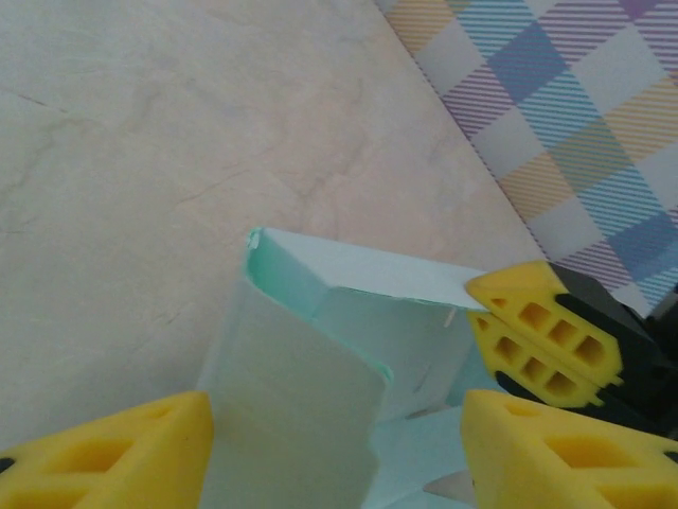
The surface at (143, 393) — depth in centimetres? Digits only.
16.0
I want to know how far the surface at (344, 77) is from the camera. Answer in centimetres. Digits only.
43.5
Which is farther from the spot the photo was taken from, the surface at (591, 408) or the surface at (618, 459)?
surface at (591, 408)
What's the depth to the surface at (449, 162) in centimetres? Digits only.
54.0
Distance of the surface at (429, 75) from camera < 30 cm? True or false?
False.
